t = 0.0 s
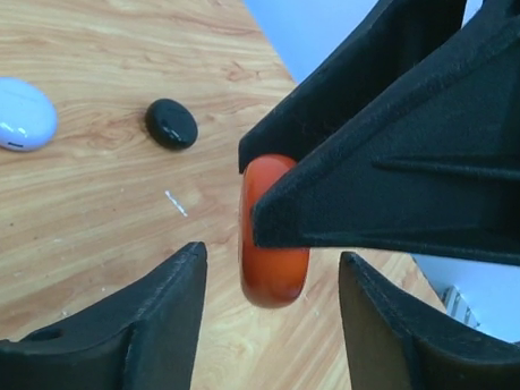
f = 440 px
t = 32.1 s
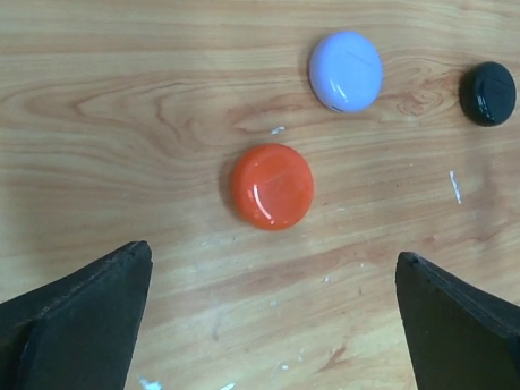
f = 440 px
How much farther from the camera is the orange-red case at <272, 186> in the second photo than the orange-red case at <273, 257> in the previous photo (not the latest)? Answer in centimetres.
12.0 centimeters
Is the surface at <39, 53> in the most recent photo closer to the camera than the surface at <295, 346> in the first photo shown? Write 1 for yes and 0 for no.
1
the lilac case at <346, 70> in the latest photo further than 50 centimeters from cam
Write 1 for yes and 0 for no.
0
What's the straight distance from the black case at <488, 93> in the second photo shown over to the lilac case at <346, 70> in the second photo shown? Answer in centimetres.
13.1 centimeters
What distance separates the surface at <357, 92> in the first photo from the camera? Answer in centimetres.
15.1 centimeters
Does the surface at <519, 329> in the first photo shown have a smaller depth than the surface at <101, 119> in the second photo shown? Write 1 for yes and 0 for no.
0
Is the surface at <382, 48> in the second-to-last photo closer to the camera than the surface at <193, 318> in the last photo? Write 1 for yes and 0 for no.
1
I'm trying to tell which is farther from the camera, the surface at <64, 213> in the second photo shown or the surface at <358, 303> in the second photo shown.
the surface at <358, 303> in the second photo shown
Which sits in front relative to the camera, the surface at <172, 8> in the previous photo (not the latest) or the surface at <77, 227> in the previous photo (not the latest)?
the surface at <77, 227> in the previous photo (not the latest)
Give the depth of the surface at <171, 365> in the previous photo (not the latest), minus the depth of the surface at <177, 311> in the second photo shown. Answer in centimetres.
-13.4 centimeters
